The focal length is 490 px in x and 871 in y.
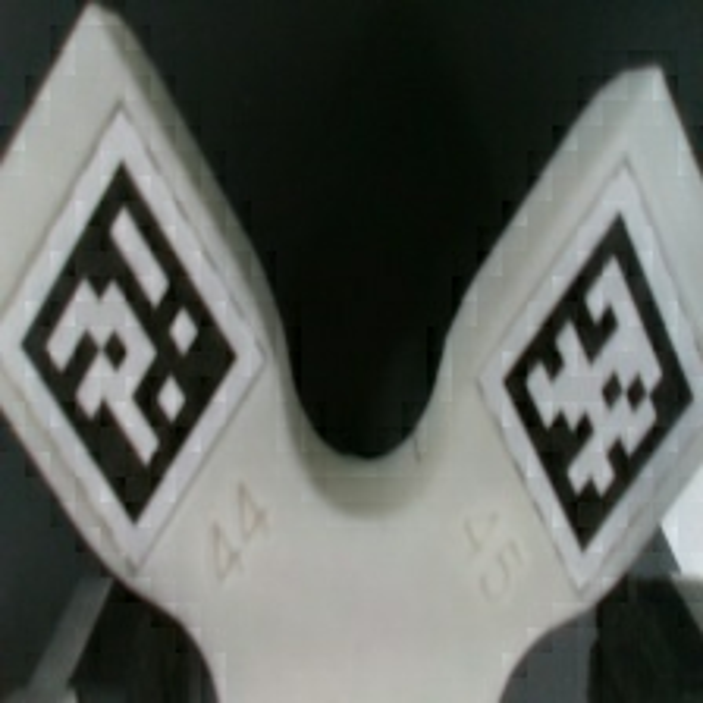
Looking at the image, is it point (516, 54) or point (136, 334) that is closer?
point (136, 334)

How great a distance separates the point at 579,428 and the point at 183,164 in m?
0.06

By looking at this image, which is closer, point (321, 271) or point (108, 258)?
point (108, 258)

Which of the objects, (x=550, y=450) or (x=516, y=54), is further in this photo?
(x=516, y=54)

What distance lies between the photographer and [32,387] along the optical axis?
67mm

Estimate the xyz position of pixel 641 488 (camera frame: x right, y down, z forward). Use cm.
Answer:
(4.1, 1.1, 7.1)

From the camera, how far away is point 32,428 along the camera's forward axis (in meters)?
0.07

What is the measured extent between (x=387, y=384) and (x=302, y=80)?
0.133 feet

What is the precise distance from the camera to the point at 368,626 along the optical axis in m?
0.07

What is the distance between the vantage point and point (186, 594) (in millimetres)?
71

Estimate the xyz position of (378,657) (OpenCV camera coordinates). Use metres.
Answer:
(0.003, 0.026, 0.073)

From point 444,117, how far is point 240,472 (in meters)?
0.06

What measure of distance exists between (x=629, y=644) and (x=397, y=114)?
0.07m

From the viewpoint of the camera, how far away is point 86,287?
65 mm

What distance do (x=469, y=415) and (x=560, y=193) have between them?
2.1cm

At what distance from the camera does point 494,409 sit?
0.07 m

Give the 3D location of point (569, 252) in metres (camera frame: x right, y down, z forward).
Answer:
(0.028, -0.007, 0.066)

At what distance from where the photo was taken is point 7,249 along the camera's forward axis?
64 mm

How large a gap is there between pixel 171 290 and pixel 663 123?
0.07m

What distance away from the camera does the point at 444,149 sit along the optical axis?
4.09 inches

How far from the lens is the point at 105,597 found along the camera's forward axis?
0.07 metres
